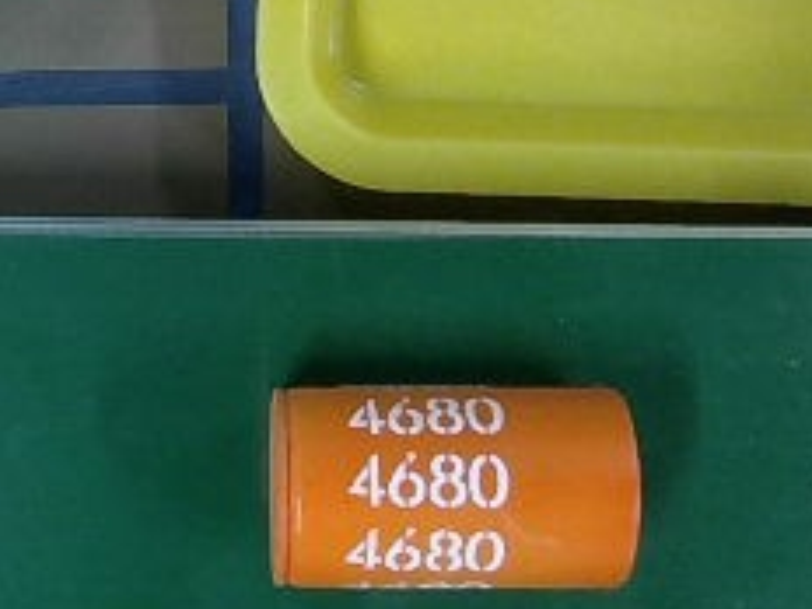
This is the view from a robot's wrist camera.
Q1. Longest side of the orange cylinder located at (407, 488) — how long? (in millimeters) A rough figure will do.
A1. 83 mm

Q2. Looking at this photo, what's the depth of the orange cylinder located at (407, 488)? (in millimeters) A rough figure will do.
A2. 369 mm

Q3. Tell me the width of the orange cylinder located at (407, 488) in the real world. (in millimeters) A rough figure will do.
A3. 45 mm

